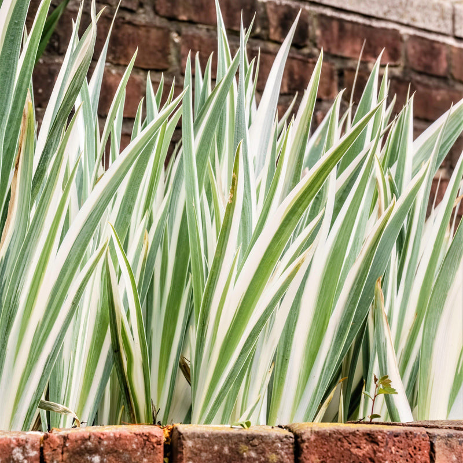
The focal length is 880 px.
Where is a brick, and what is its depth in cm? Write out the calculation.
Location: (355, 37)
Opposite edges: (316, 30), (401, 50)
Span in the image = sqrt((401 - 316)^2 + (50 - 30)^2) = 87 px
True span ≈ 16.5 cm
Distance from the camera = focal length * true span / span in the image = 880 * 16.5 / 87 = 166.9 cm
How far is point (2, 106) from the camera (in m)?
0.783
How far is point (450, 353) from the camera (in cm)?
82.8
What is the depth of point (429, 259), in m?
0.840
